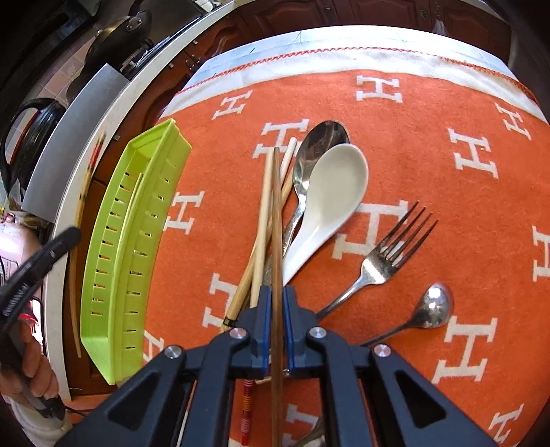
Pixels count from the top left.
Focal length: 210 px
**Question:** Report the point-to-point distance between the small spoon at column 431, row 306 and the brown chopstick at column 277, row 240.
**Answer:** 106mm

**Question:** depth of the white soup spoon at column 329, row 199
**Answer:** 128mm

**Question:** I'd like to know which is nearer the camera: pixel column 180, row 324 or the steel spoon at column 319, row 144.
**Answer:** the steel spoon at column 319, row 144

**Question:** Tell me if the orange cloth at column 446, row 206 is nearer to the camera than 200mm. Reply YES or NO.
**Answer:** YES

**Question:** Camera distance of the fork at column 388, row 261?
**Answer:** 115mm

**Question:** distance camera the small spoon at column 431, row 306
**Answer:** 94mm

